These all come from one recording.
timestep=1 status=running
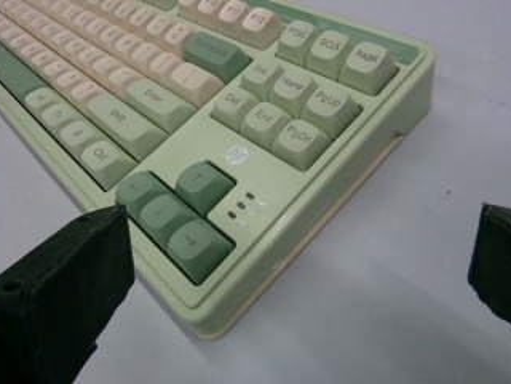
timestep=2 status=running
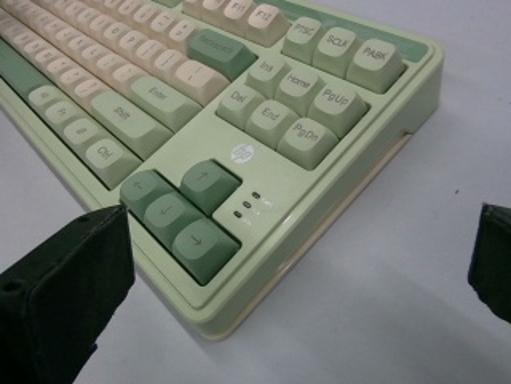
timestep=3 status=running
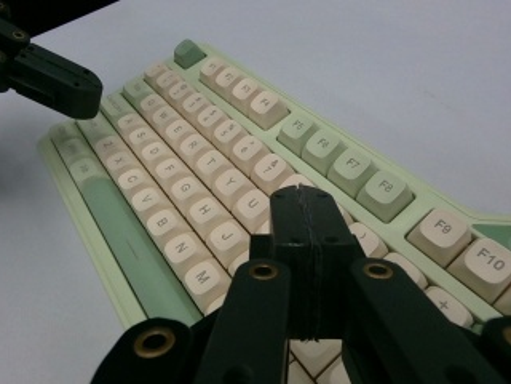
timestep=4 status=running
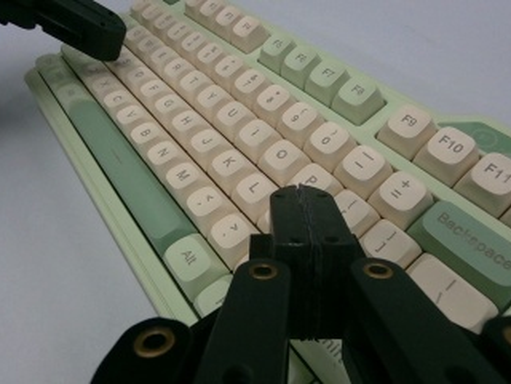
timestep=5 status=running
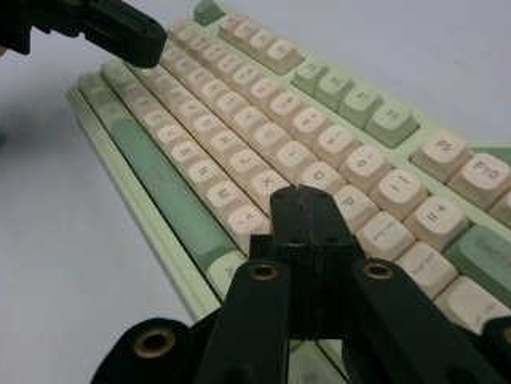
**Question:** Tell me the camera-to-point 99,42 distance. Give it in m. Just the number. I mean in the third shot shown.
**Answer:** 0.372

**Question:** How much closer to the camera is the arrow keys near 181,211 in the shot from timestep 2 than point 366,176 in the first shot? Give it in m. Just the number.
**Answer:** 0.024

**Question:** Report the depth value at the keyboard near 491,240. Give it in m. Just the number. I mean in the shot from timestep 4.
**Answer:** 0.108

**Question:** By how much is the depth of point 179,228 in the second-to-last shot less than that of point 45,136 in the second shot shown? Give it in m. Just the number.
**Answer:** 0.036

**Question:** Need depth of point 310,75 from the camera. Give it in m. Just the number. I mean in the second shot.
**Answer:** 0.144

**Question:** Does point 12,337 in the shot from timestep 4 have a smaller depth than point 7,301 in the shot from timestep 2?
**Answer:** Nope.

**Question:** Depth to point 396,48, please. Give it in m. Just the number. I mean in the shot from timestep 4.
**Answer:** 0.227

